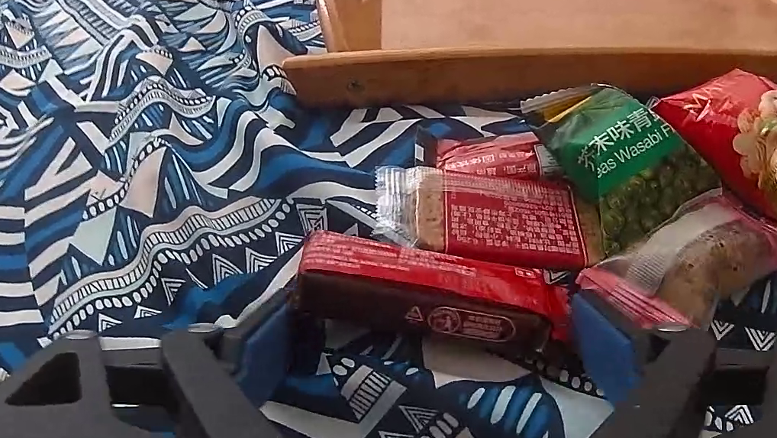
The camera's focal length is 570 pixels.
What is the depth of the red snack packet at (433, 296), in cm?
14.1
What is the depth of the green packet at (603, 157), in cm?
19.2
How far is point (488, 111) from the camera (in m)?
0.252
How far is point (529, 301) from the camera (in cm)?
13.4
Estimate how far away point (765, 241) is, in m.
0.152
